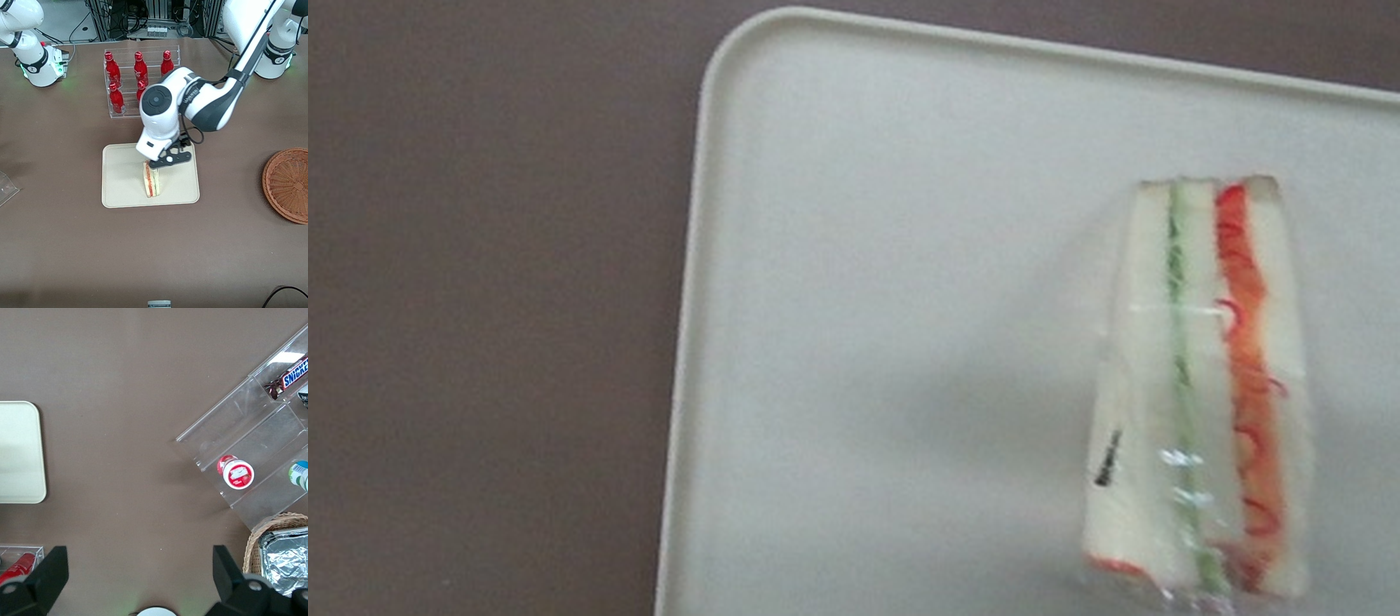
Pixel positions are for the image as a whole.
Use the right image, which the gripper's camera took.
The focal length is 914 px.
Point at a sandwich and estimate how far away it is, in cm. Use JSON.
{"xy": [1208, 401], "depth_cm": 26.9}
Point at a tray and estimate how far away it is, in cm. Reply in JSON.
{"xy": [886, 391], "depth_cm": 34.4}
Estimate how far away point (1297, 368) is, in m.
0.27
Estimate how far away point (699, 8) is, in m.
0.32
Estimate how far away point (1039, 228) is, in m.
0.33
